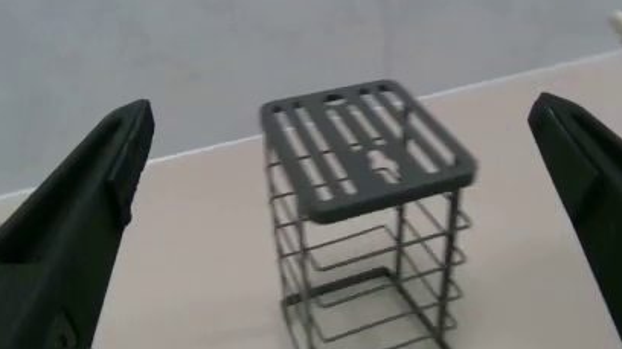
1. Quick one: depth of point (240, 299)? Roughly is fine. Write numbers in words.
Forty-nine centimetres.
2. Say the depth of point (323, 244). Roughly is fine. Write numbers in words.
Fifty-four centimetres.
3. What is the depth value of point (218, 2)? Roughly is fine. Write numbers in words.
Seventy centimetres.
